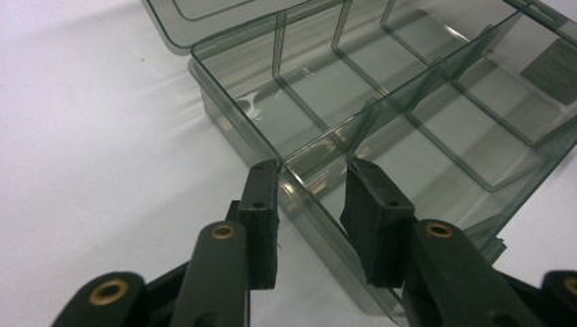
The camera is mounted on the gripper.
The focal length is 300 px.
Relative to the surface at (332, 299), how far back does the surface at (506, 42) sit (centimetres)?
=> 7.3 centimetres.
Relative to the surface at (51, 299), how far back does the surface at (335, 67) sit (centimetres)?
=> 7.7 centimetres.
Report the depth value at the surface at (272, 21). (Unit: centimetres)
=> 14.3 centimetres.
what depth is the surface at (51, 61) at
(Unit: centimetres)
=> 16.2 centimetres.
